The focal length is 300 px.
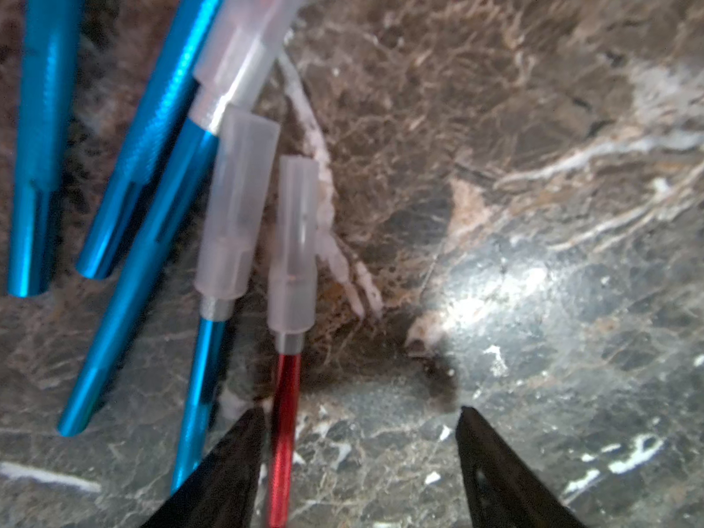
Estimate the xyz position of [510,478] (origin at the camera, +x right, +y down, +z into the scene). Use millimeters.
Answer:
(35, 45, 66)

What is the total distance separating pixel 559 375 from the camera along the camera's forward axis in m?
0.099

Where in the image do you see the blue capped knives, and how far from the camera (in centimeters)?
[146,274], 7.5 centimeters

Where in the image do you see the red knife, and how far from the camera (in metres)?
(284,434), 0.093 metres

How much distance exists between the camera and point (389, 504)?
11.6 cm

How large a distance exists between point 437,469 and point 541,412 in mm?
42

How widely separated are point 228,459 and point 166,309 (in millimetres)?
41

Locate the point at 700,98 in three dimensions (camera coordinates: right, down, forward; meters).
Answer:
(0.090, -0.040, 0.073)

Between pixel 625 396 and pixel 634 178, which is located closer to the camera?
pixel 634 178

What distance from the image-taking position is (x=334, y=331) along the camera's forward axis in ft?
0.297

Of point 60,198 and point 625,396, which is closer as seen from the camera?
point 60,198

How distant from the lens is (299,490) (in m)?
0.111

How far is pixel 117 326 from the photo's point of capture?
0.259ft

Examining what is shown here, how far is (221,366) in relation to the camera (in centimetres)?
9.3

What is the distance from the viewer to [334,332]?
9.1 cm

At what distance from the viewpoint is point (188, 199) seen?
6.9 centimetres

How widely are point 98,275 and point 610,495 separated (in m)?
0.193

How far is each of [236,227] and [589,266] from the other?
0.327ft

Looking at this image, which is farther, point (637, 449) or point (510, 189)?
point (637, 449)
